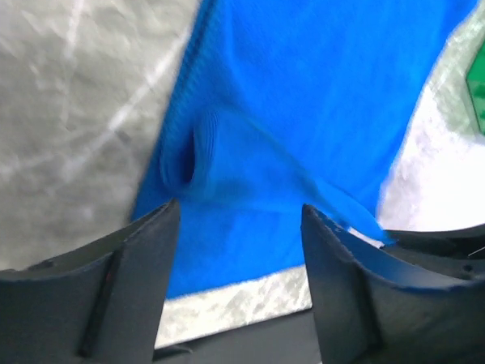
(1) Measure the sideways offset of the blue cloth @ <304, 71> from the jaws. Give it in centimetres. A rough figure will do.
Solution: right 4cm
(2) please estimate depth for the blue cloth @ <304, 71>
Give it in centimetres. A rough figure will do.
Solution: roughly 21cm
